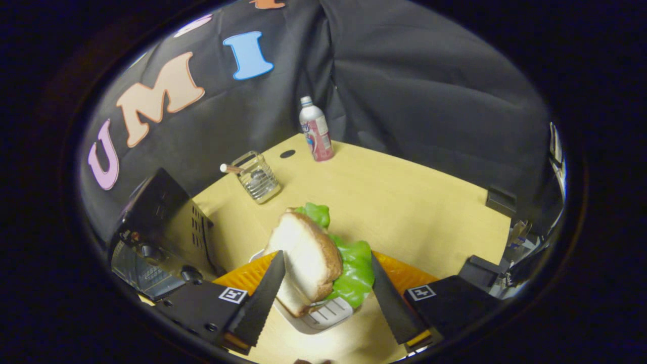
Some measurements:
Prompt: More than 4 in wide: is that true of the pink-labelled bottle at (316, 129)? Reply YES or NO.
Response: NO

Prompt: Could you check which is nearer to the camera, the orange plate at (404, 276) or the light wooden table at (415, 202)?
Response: the orange plate

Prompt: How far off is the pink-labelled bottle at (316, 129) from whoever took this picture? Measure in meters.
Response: The camera is 0.389 m from the pink-labelled bottle at (316, 129).

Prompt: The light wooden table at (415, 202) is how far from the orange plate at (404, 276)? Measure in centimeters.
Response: approx 20.8 cm

